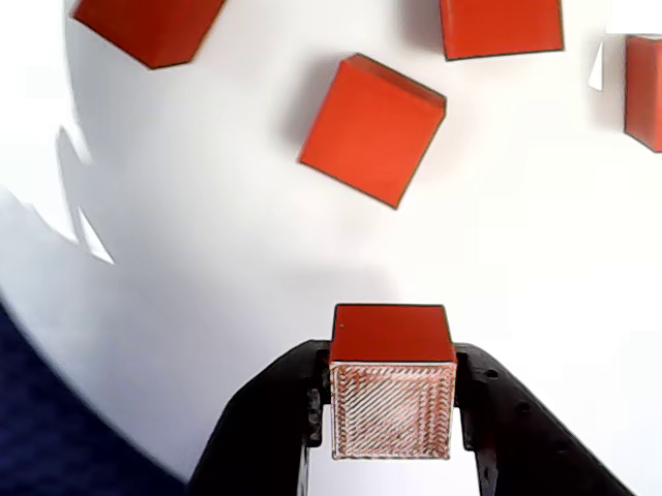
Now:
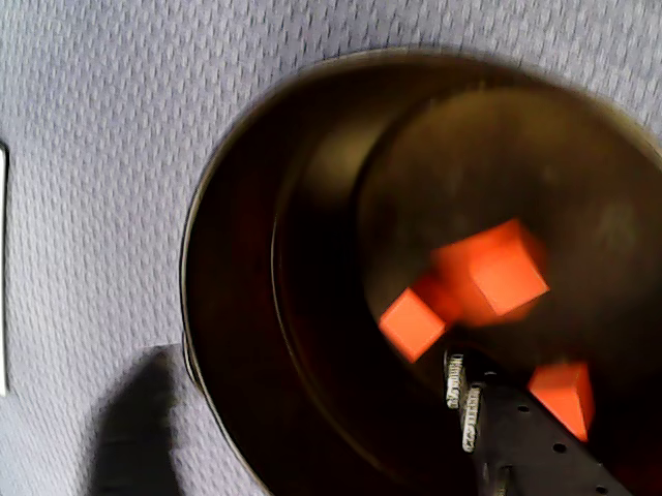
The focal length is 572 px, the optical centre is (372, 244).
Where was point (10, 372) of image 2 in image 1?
out of view
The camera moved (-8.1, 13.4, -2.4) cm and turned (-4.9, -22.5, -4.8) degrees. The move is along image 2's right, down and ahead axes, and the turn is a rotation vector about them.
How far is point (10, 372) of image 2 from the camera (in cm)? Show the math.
Same point in image 1: out of view, so can't triangulate
Depth by eye ≈ 35.5 cm
